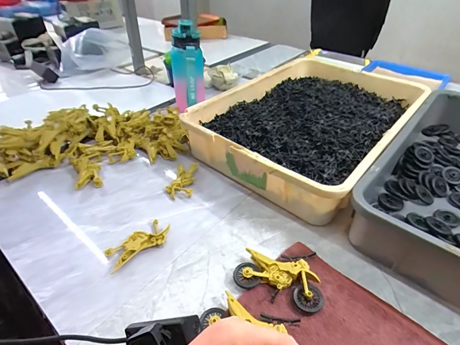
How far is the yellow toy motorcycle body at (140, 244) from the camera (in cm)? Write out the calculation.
Endpoints: (111, 272), (169, 225)
True size: about 11.7 cm
Size in the image = sqrt((169 - 111)^2 + (272 - 225)^2) = 75 px
Focal length: about 290 px
Distance = focal length * true size / size in the image = 290 * 11.7 / 75 = 45.2 cm
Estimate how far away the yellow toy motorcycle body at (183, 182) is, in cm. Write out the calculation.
Endpoints: (181, 164), (173, 200)
True size: about 7.1 cm
Size in the image = sqrt((181 - 173)^2 + (200 - 164)^2) = 37 px
Distance = focal length * true size / size in the image = 290 * 7.1 / 37 = 55.6 cm
